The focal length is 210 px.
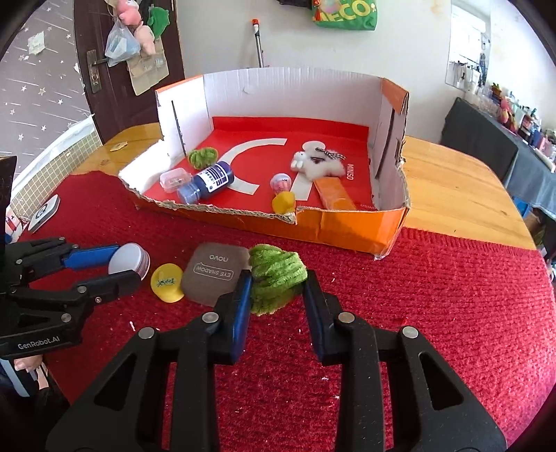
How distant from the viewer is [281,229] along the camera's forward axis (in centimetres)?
16.1

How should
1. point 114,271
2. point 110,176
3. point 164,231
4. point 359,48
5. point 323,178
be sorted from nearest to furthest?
point 114,271 → point 164,231 → point 323,178 → point 110,176 → point 359,48

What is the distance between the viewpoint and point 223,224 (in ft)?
0.597

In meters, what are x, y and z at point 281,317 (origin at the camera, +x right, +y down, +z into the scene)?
(0.004, 0.063, 0.132)

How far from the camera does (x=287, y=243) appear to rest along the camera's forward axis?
17.4 cm

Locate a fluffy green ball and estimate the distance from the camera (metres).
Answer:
(276, 269), 0.107 metres

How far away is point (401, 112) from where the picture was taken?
0.457 ft

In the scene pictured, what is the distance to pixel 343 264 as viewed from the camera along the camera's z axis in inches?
6.18

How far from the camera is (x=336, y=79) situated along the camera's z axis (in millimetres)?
236

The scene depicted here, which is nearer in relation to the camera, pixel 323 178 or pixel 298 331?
pixel 298 331

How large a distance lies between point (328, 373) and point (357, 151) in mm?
260

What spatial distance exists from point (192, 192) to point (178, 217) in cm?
3.4

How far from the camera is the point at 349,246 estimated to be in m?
0.157

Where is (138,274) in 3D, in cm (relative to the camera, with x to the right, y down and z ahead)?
(-10.0, 3.8, 12.9)

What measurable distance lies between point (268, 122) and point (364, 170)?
0.545 ft

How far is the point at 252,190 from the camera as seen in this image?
219mm

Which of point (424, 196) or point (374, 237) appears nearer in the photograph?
point (374, 237)
